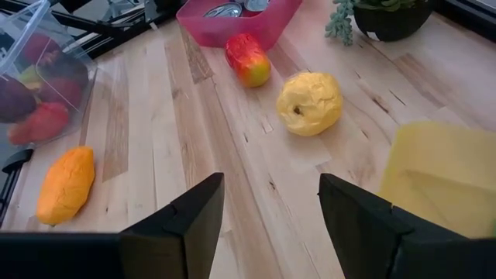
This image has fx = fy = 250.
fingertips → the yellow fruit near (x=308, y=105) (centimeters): 16.9
